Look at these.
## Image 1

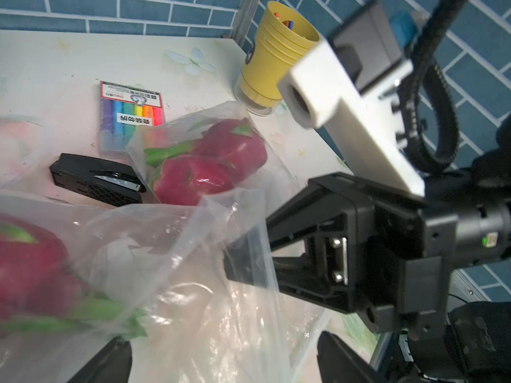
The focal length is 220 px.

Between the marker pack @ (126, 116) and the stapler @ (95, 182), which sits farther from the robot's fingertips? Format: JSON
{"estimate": "marker pack"}
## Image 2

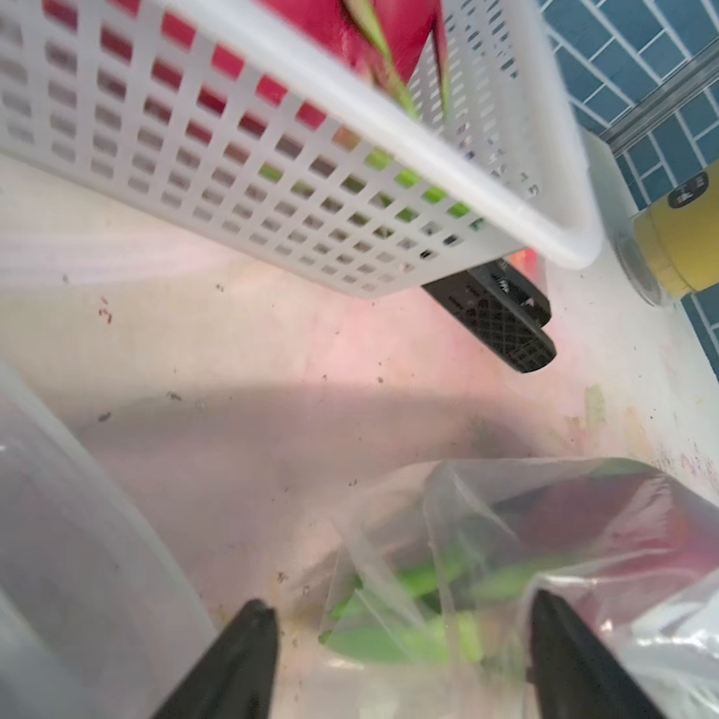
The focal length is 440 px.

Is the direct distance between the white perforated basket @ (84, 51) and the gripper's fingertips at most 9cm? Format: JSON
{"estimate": false}
